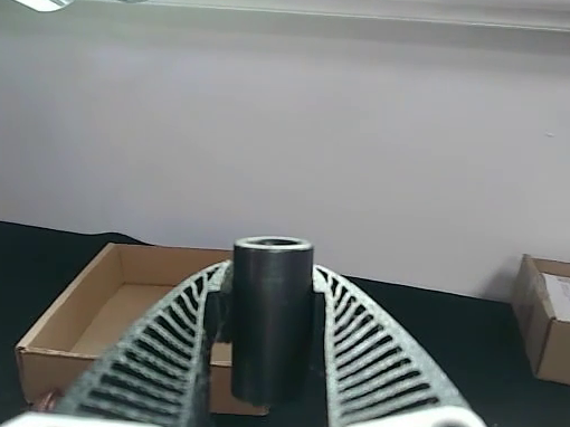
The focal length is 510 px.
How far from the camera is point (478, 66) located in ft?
1.382

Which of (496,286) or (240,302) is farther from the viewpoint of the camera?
(496,286)

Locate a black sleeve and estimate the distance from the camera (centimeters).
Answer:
[272,324], 12.3 centimeters

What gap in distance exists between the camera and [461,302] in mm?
478

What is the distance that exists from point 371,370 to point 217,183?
0.439m

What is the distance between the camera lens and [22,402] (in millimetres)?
347

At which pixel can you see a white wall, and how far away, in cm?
(378,133), 46.2 cm

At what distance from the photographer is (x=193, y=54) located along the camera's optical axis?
484mm

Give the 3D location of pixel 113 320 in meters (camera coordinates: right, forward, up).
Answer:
(-0.138, 0.414, -0.086)

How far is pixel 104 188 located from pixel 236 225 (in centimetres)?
15.6

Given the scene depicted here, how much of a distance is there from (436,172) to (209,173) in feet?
0.732

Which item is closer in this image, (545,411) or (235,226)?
(545,411)

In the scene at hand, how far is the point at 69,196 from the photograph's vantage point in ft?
1.887

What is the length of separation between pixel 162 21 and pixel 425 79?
0.252 meters

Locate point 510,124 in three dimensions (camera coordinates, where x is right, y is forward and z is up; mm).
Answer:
(190, 429, 75)

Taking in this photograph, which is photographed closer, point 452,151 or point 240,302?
point 240,302

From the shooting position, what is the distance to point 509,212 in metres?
0.452

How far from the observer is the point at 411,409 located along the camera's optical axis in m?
0.087

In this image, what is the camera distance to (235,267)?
0.416 feet
